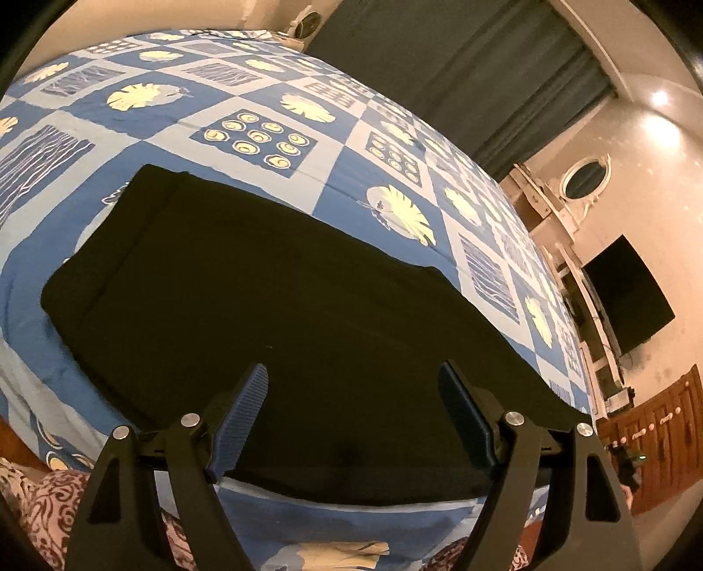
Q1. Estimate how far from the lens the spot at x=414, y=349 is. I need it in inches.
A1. 8.8 inches

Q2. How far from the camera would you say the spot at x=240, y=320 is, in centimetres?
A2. 15.4 centimetres

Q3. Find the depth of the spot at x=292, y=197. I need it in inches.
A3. 10.5 inches

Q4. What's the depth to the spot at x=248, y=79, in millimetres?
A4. 428 millimetres

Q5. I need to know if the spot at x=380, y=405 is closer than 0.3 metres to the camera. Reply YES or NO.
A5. YES

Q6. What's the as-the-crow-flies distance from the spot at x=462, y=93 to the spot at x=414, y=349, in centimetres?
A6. 305.9 centimetres

